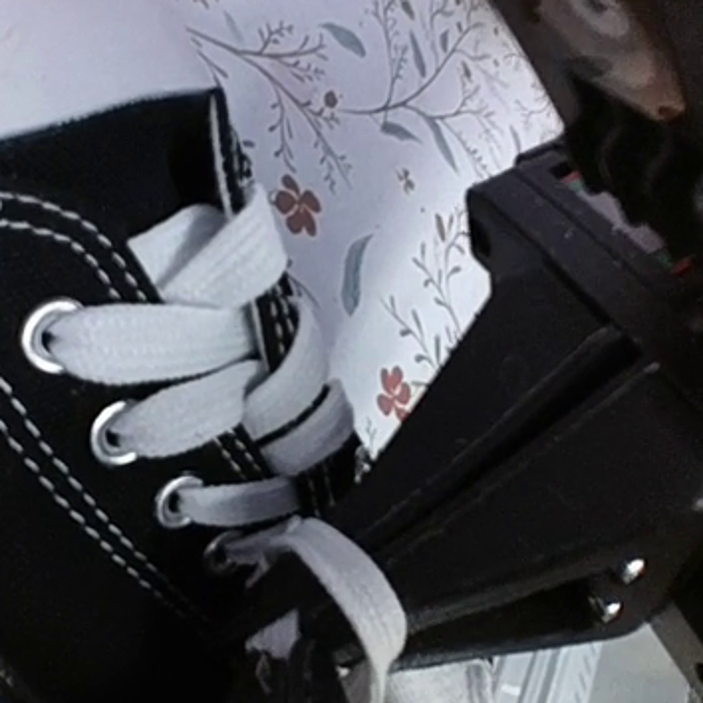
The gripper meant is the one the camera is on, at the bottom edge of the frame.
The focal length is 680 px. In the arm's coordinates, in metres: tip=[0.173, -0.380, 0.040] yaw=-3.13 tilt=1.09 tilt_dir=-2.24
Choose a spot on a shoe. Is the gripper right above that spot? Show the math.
Shoe: at (18, 360)
Spot straight below the gripper: (138, 648)
Offset right in the image ≈ -0.046 m
Offset up in the image ≈ 0.041 m
Image right, in the arm's axes = (cos(yaw), sin(yaw)) = (cos(-3.13), sin(-3.13)) = (-1.000, -0.012)
Image up, in the arm's axes = (-sin(yaw), cos(yaw)) = (0.012, -1.000)
Move = offset right × image right + offset up × image up = -0.046 × (-1.000, -0.012) + 0.041 × (0.012, -1.000) = (0.046, -0.040) m
Goal = tip + move = (0.173, -0.380) + (0.046, -0.040) = (0.219, -0.420) m
Length of the move = √(0.046² + (-0.040)²) = 0.061 m
Lined up (within 0.02 m)? 0.061 ≥ 0.02, so no
